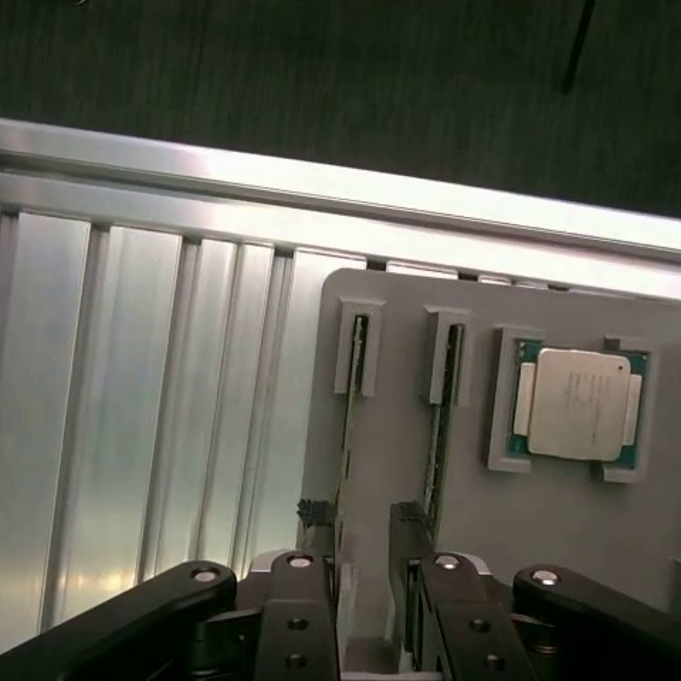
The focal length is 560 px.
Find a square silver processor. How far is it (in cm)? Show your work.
Pixel: (580, 400)
Edges: (573, 459), (586, 352)
Span in the image = sqrt((586 - 573)^2 + (459 - 352)^2) = 108 px
Actual span: about 4.3 cm
Distance = focal length * actual span / span in the image = 560 * 4.3 / 108 = 22.3 cm
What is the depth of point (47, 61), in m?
1.052
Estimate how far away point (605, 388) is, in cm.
22.0
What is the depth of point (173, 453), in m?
0.242
